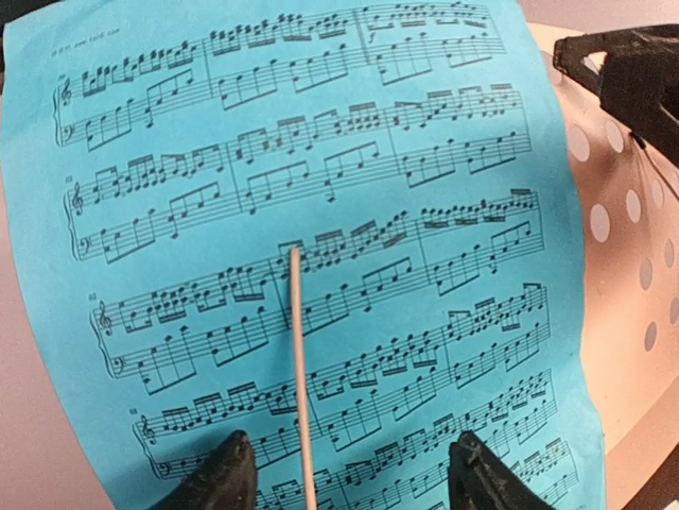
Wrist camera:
Question: In the wrist camera, up or down from the end effector centerline, how far is the sheet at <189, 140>?
Answer: Around 8.1 cm up, I think.

Question: Tell me the sideways distance I'd have to cover to line up with the sheet.
Answer: 5.0 cm left or so.

Question: Distance the end effector must still advance to draw even with the sheet?
Answer: About 4.1 cm, forward only.

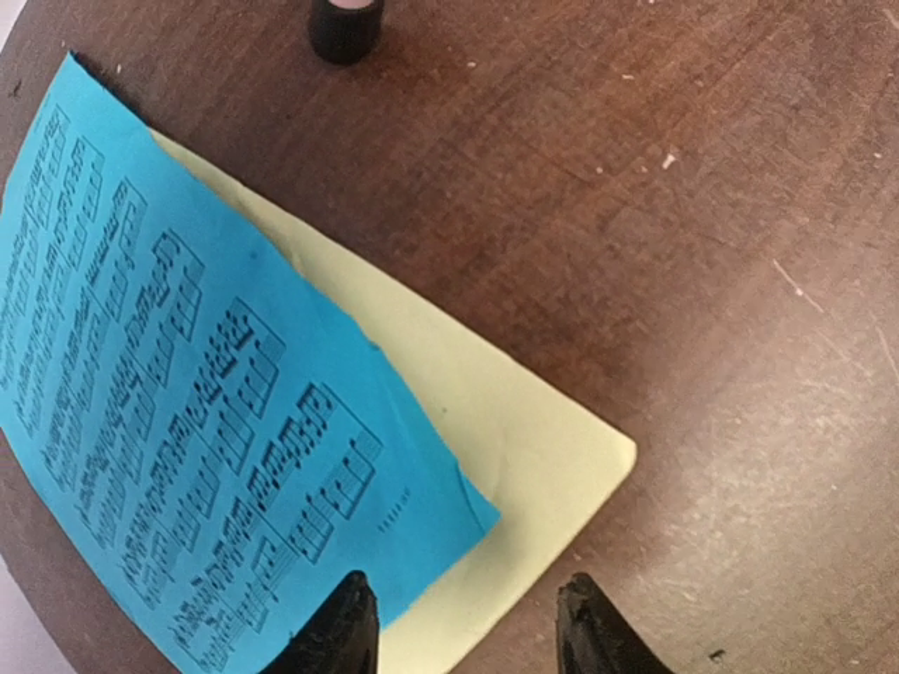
Question: In the wrist camera, up or down from the end effector centerline, how far is the blue sheet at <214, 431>?
Answer: Around 0.4 cm up, I think.

Question: Tell me the sideways distance I'd have to cover to line up with the blue sheet.
Answer: 8.4 cm left or so.

Question: Distance the end effector must still advance to draw even with the blue sheet?
Answer: About 5.4 cm, forward only.

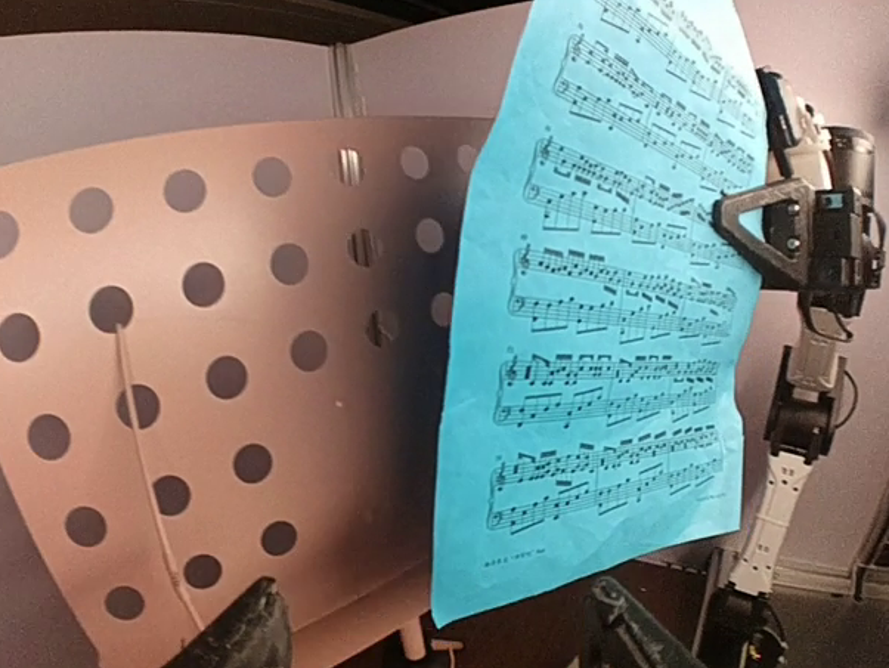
Question: In the wrist camera, up or down from the end effector centerline, how far is the perforated plate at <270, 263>?
Answer: Around 3.1 cm up, I think.

Question: Tell me the sideways distance I'd have to cover to line up with the sheet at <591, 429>.
Answer: 6.8 cm right or so.

Question: Distance the end effector must still advance to draw even with the perforated plate?
Answer: About 15.7 cm, forward only.

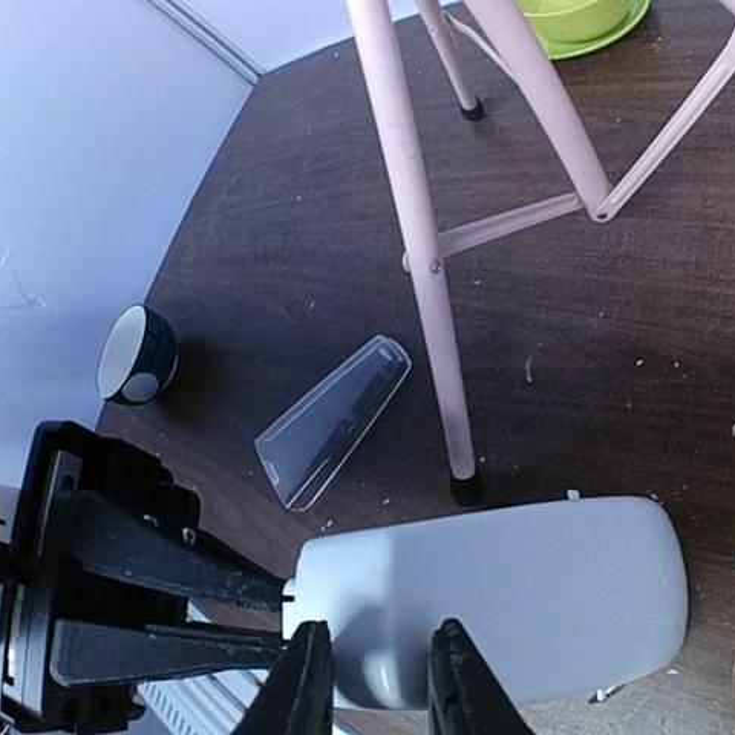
Question: In the wrist camera, up or down from the end effector centerline, how far is the stand leg at <372, 26>?
Answer: Around 12.8 cm up, I think.

Question: Tell me the sideways distance I'd have to cover to line up with the stand leg at <372, 26>.
Answer: 0.2 cm left or so.

Question: Distance the end effector must still advance to draw even with the stand leg at <372, 26>?
Answer: About 10.9 cm, forward only.

